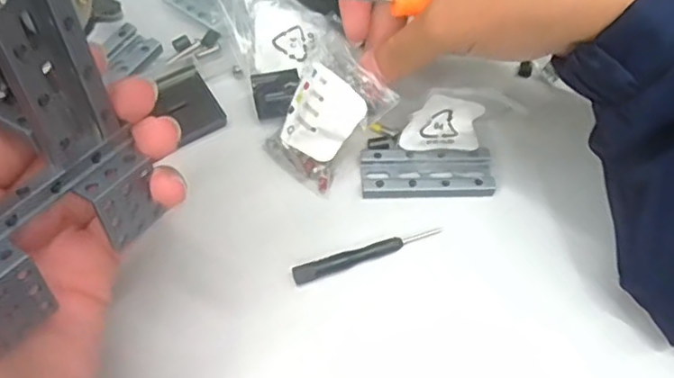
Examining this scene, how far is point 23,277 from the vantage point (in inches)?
7.08

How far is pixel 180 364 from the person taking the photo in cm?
25.7

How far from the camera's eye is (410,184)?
0.979 ft

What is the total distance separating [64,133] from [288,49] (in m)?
0.170

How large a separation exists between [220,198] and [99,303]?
0.089 metres

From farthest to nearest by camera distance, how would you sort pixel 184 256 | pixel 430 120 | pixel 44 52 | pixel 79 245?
pixel 430 120, pixel 184 256, pixel 79 245, pixel 44 52

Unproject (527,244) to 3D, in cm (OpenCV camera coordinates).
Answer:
(8.9, 2.6, 28.9)

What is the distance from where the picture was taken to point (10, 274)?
17.6 centimetres

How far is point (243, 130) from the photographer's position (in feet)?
1.036

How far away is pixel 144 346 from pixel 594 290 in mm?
199

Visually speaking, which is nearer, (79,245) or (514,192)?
(79,245)

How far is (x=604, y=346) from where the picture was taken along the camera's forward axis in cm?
27.3

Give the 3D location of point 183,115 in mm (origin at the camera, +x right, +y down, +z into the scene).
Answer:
(-78, -37, 316)

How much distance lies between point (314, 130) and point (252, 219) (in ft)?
0.168

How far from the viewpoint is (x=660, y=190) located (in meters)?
0.233

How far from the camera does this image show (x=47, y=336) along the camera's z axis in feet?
0.666

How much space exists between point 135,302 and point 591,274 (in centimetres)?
20.4

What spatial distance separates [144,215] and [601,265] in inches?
7.96

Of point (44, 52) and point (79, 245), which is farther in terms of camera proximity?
point (79, 245)

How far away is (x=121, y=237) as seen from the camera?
0.209 metres

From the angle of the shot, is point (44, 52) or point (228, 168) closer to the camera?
point (44, 52)

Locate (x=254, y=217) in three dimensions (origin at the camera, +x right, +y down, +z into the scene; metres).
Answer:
(-0.039, 0.013, 0.294)

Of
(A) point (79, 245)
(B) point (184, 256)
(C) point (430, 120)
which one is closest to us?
(A) point (79, 245)
